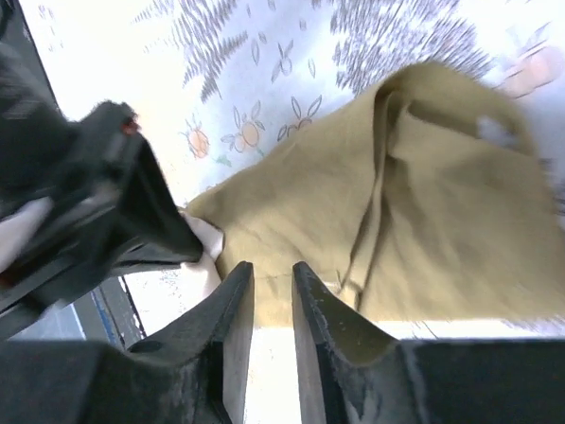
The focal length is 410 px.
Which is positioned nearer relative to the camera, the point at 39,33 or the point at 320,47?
the point at 320,47

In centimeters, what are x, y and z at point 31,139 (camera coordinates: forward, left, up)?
(13.8, 8.6, 2.5)

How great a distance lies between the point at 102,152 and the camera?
148 millimetres

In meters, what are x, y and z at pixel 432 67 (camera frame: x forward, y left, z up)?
(0.155, -0.056, 0.054)

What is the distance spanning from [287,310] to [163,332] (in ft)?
0.489

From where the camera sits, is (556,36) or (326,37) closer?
(556,36)

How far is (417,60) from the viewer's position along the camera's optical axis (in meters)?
0.159

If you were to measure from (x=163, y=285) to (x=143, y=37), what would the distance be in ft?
0.577

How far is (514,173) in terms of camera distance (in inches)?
5.68

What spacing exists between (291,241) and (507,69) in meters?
0.120

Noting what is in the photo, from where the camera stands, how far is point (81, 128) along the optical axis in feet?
0.526

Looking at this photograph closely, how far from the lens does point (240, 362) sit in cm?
10.8

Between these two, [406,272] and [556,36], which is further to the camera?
[406,272]

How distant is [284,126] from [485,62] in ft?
0.307

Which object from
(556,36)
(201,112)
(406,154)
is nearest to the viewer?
(556,36)

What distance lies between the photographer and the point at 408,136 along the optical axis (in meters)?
0.162

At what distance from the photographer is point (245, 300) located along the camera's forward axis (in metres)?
0.122

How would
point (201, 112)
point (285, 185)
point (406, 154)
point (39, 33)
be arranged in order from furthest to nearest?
point (39, 33) → point (201, 112) → point (285, 185) → point (406, 154)

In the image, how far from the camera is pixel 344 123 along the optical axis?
0.175 metres

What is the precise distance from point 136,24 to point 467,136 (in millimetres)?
217

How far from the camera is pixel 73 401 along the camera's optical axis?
30 mm

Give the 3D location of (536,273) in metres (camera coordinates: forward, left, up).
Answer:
(0.146, -0.090, -0.022)

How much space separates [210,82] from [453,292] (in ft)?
0.544
